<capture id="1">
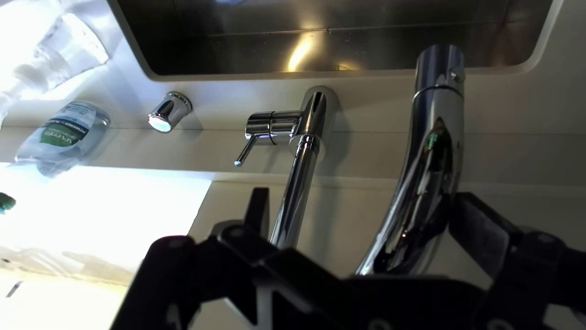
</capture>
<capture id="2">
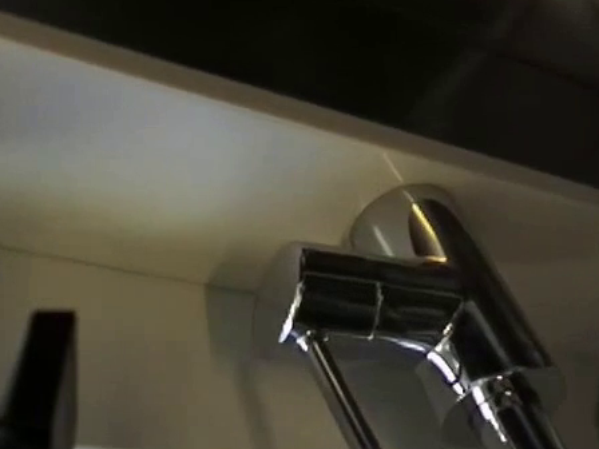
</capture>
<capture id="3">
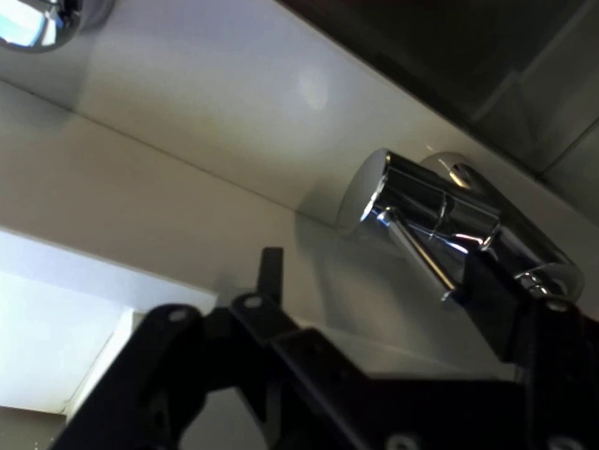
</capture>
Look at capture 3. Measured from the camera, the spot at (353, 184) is 23.6 cm away.
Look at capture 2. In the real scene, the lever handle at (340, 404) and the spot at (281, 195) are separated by 11.8 cm, point to point.
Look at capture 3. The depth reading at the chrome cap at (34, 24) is 15.2 cm.
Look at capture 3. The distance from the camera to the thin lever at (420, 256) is 18.1 cm.
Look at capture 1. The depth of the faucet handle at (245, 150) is 45.3 cm.
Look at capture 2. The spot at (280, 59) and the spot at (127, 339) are 18.2 cm apart.
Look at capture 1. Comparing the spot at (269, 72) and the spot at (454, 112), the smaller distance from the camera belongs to the spot at (454, 112).
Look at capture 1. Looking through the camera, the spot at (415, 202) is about 16.1 cm away.
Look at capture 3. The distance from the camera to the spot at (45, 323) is 17.5 cm.
